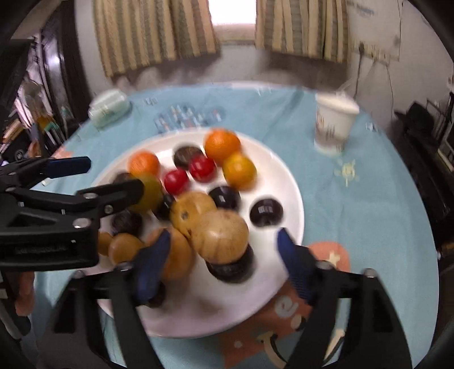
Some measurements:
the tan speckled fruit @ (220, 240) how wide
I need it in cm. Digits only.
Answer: 4.0
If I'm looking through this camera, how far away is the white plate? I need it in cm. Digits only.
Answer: 12.0
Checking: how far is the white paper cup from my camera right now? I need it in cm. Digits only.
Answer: 18.3
